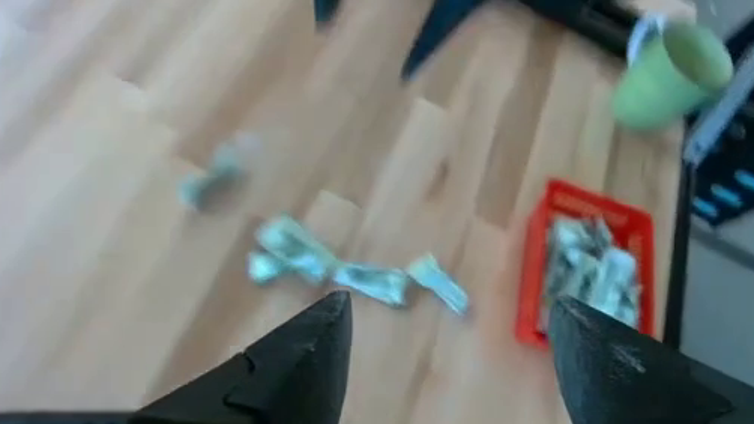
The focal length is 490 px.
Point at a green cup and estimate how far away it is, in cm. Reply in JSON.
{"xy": [678, 74], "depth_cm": 47.8}
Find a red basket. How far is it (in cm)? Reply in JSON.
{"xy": [568, 200], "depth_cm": 44.8}
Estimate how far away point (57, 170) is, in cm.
36.8
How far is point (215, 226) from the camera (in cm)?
38.9
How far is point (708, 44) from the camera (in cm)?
50.1
